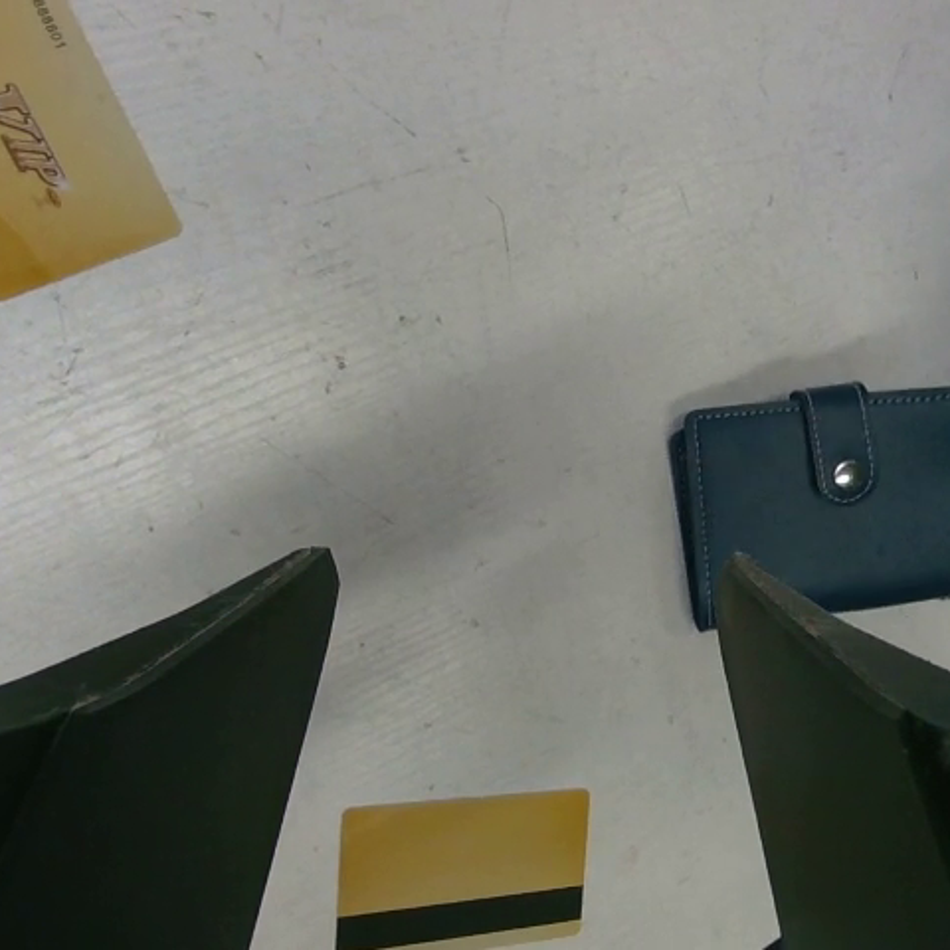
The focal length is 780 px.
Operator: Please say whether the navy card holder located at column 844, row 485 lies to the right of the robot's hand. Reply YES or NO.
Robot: YES.
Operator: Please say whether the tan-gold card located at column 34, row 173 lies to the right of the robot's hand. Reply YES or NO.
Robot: NO.
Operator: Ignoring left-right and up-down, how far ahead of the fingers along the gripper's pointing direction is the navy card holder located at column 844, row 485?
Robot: 8.7cm ahead.
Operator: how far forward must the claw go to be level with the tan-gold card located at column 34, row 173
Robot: 11.5cm or so.
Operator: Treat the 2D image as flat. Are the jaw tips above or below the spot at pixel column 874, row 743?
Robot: The jaw tips appear above the spot at pixel column 874, row 743 in the 2D image.
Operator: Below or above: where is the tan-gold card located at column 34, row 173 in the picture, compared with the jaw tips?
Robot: In the picture, the tan-gold card located at column 34, row 173 is above the jaw tips.
